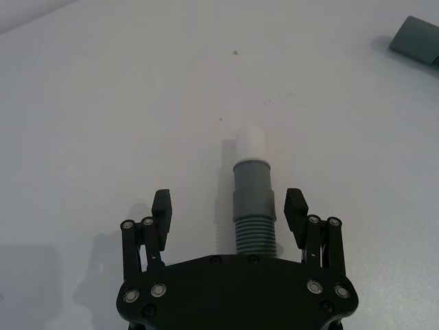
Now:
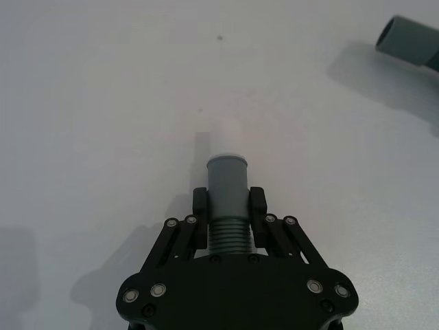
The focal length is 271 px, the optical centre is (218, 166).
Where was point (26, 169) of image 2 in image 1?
[67, 181]
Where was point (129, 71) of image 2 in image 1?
[152, 89]
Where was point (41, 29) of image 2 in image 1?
[75, 58]
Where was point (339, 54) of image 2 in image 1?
[347, 61]
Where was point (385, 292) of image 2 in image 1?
[403, 286]
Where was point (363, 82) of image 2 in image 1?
[372, 86]
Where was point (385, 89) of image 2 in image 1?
[394, 91]
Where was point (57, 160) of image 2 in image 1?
[93, 172]
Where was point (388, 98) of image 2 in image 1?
[398, 100]
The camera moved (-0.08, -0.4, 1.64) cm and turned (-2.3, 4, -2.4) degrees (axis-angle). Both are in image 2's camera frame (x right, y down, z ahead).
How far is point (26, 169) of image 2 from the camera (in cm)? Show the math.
In image 1: (67, 181)
Lens distortion: small
Corrected for the turn = (67, 181) rotated by (2.3, -4, 2.4) degrees = (41, 164)
Shift in x = 41 - 26 = 15 px
Pixels from centre = 41 - 218 = -177 px
Depth = (focal length * move right - pixels from centre * move ahead) / shift = (271 * (-0.08) - (-177) * 1.64) / 15 = (-21.68 - (-290.28)) / 15 = 268.6 / 15 = 17.9 cm
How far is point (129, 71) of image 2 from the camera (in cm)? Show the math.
In image 1: (152, 89)
Lens distortion: small
Corrected for the turn = (152, 89) rotated by (2.3, -4, 2.4) degrees = (134, 72)
Shift in x = 134 - 129 = 5 px, too small to triangulate
Depth by eye: about 22.0 cm
